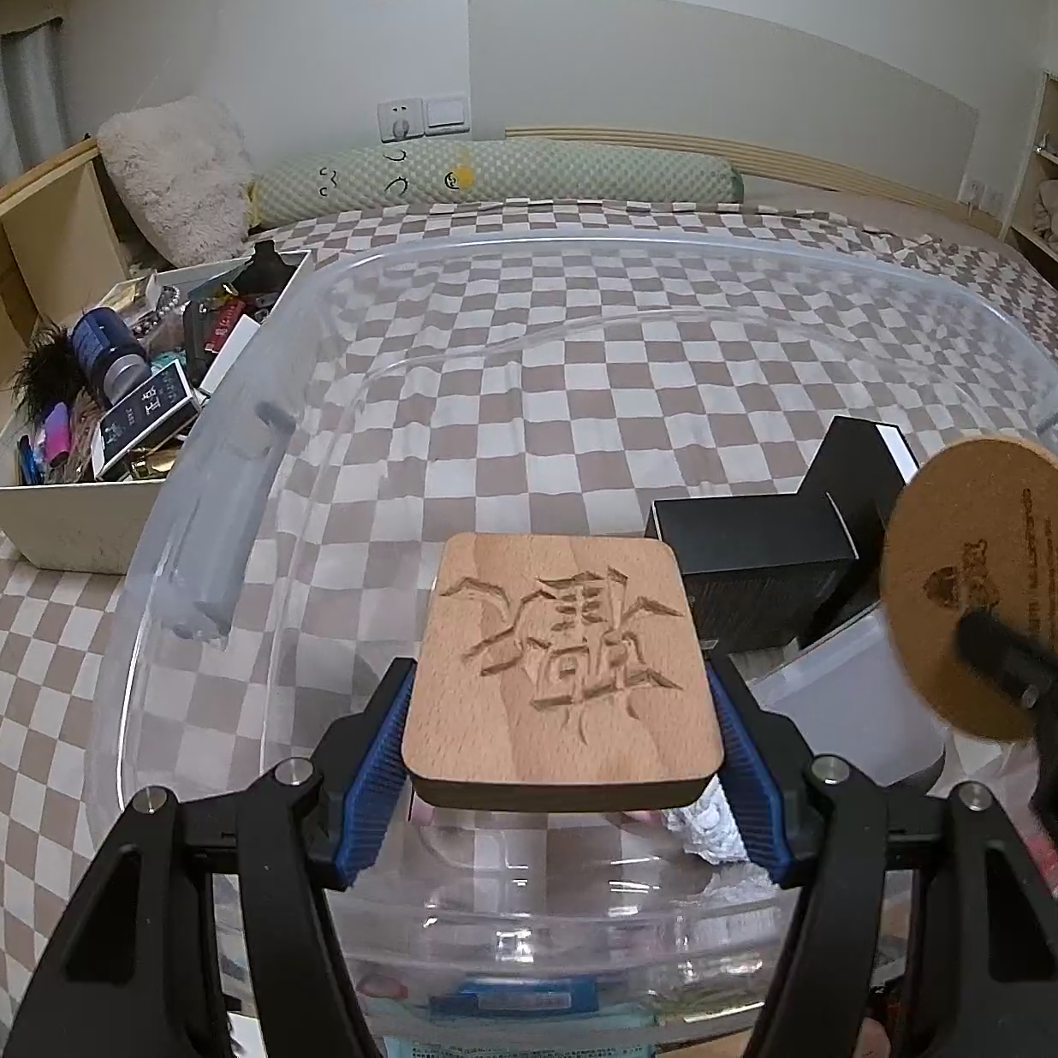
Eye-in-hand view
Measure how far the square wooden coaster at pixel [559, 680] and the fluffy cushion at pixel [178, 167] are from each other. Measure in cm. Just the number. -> 88.7
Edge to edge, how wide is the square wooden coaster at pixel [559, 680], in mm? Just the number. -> 60
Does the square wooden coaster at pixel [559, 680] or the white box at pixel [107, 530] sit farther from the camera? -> white box
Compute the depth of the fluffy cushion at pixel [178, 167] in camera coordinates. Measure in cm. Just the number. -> 48.0
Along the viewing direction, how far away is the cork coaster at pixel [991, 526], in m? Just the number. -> 0.111
